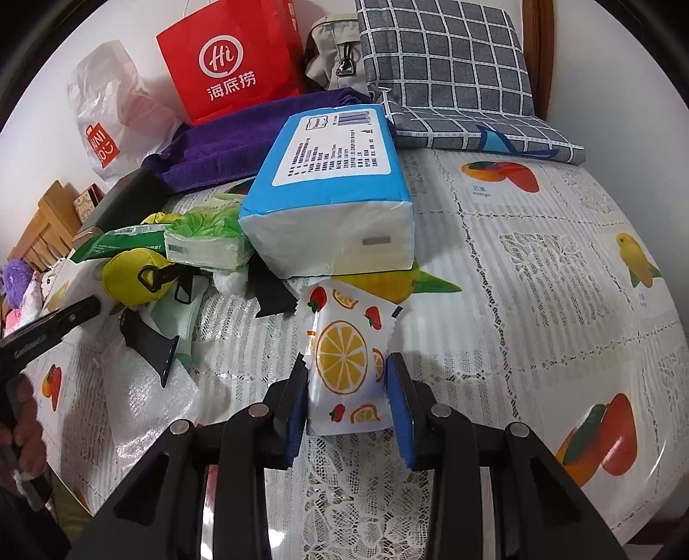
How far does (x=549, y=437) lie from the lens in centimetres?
8.8

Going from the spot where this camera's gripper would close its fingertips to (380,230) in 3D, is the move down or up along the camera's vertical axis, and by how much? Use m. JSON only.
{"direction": "up", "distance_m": 0.068}

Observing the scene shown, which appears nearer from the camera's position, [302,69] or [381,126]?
[381,126]

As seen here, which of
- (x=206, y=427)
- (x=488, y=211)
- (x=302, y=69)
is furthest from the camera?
(x=302, y=69)

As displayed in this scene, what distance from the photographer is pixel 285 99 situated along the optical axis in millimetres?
346

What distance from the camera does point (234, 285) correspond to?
0.148m

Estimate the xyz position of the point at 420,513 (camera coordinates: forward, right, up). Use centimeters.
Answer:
(8.3, 3.0, -9.6)

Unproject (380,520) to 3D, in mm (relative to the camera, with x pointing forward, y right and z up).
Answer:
(84, 13, -99)

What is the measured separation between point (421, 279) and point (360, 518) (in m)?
0.132

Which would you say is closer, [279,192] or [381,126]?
[279,192]

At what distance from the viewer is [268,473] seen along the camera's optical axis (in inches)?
4.00

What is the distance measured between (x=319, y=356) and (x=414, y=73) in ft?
1.241

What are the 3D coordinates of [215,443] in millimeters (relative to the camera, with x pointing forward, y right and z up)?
(63, -41, -45)

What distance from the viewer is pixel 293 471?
10.2 cm

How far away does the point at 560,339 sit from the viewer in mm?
115

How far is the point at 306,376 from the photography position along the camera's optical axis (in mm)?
102

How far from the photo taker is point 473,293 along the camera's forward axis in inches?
5.59

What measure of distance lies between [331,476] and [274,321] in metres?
0.091

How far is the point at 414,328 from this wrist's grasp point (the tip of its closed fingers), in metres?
0.038

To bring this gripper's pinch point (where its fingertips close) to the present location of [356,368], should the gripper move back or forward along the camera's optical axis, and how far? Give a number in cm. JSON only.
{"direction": "back", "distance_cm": 2.3}

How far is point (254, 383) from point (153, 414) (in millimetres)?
76

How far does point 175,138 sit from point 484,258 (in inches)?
21.81

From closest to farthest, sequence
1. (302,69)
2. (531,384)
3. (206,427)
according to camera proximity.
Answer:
(206,427) → (531,384) → (302,69)

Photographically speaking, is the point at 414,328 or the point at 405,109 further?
the point at 405,109

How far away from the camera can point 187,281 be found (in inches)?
6.27

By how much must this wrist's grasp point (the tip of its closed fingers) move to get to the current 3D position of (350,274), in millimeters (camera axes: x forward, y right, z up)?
(32, -1, 48)

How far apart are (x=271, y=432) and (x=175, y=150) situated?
49.5cm
